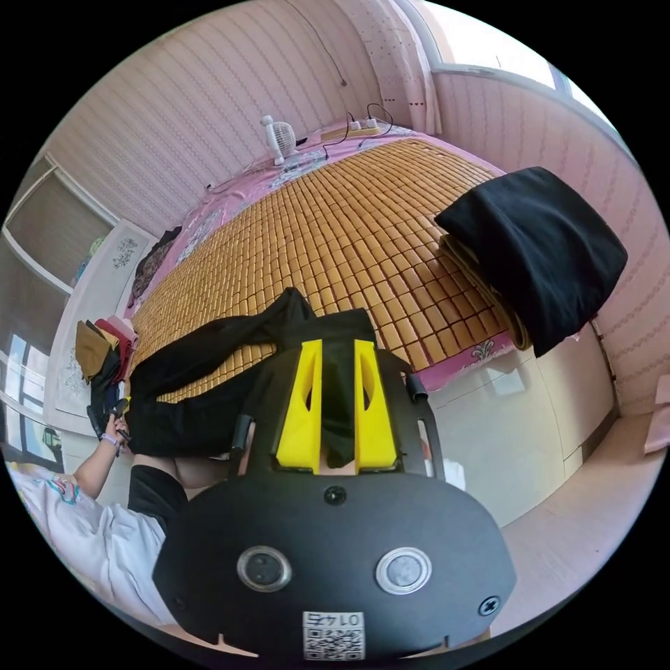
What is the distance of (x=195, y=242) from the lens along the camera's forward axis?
0.698 metres

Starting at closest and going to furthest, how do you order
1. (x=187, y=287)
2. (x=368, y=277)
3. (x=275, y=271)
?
(x=368, y=277), (x=275, y=271), (x=187, y=287)

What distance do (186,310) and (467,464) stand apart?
1.094 metres

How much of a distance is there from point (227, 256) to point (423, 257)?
52.4cm

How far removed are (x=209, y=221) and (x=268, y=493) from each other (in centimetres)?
113.5

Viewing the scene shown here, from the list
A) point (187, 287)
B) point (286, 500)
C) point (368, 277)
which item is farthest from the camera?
point (187, 287)

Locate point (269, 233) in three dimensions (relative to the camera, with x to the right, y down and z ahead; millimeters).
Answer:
(-178, -284, 457)

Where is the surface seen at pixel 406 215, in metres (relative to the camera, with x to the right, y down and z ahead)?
(0.134, -0.241, 0.318)

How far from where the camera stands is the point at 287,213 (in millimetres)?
469

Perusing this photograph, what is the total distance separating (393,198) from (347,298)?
27.4 cm

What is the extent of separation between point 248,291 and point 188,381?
9.84 inches

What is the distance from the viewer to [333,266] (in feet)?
1.085

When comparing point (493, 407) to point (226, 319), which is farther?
point (493, 407)

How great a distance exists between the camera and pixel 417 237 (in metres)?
0.293

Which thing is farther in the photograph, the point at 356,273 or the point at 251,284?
the point at 251,284

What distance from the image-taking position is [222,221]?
64.9 centimetres

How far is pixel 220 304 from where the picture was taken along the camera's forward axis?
41.6 cm

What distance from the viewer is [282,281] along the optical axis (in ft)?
1.196

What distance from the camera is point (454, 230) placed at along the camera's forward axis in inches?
7.92

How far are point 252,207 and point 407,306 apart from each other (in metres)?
0.682

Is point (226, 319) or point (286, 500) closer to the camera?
point (286, 500)

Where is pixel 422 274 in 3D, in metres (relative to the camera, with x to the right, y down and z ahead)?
(0.127, -0.098, 0.265)

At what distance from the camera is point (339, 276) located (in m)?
0.318
